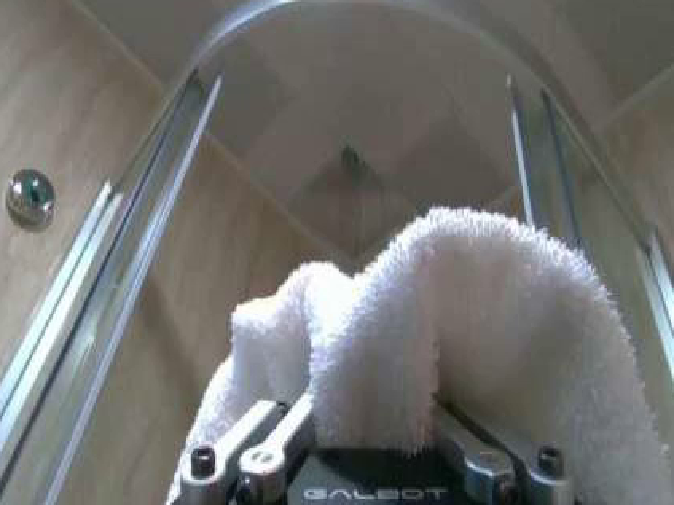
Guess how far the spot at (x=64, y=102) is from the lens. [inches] 48.2 in from the camera.
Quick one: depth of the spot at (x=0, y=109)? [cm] 110.9 cm from the camera.
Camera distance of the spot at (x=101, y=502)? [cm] 99.5 cm or so.
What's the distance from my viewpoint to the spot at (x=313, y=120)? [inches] It's 56.2 in away.
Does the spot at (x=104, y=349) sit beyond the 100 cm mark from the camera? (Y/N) N
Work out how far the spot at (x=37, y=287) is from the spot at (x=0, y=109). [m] Roughly 0.323 m.
